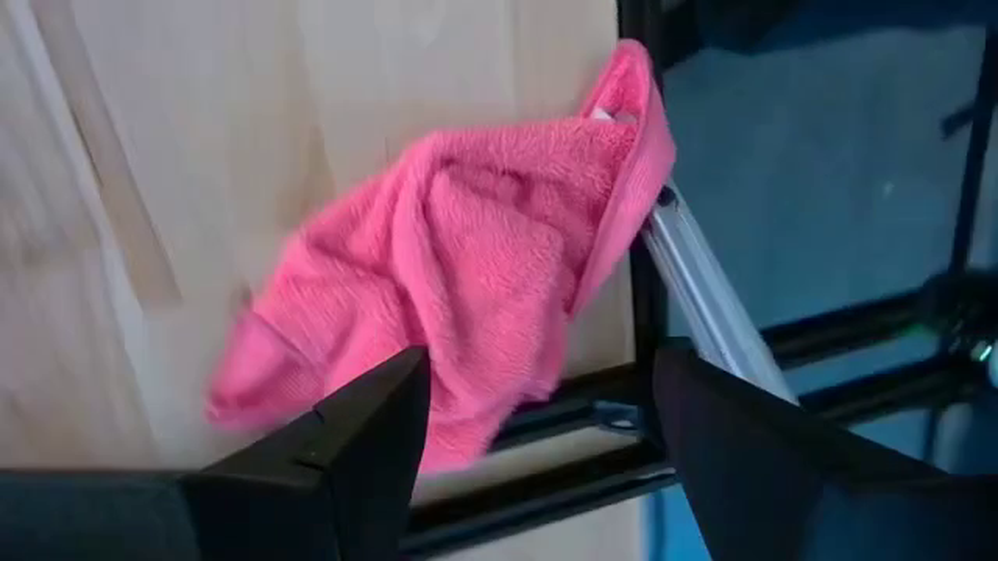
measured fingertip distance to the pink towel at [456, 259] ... 0.115 m
